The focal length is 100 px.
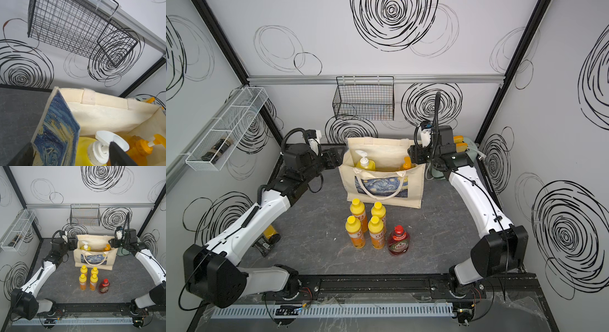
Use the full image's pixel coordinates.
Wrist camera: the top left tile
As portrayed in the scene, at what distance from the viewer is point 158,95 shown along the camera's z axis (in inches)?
28.55

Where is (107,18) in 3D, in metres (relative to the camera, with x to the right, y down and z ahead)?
(0.085, -0.216, 0.390)

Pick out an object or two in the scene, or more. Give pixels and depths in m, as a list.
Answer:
- cream canvas Starry-Night tote [108,114]: 0.276 m

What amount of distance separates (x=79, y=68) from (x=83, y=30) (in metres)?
0.191

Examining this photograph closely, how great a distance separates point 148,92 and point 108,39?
0.495 meters

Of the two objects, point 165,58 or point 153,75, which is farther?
point 153,75

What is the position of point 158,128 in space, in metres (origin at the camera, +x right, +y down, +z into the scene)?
(0.220, 0.126, 0.331)

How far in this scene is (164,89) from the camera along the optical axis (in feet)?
2.321

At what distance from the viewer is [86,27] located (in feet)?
1.335

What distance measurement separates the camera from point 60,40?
1.382ft

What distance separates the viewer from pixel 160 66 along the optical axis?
730mm

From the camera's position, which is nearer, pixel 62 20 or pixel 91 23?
pixel 62 20

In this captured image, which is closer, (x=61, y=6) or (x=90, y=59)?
(x=61, y=6)

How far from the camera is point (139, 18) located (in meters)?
0.463

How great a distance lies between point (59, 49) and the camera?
0.449 metres

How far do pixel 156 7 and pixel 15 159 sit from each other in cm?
60.9

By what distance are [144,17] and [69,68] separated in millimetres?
374

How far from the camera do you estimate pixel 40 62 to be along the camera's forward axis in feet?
1.488
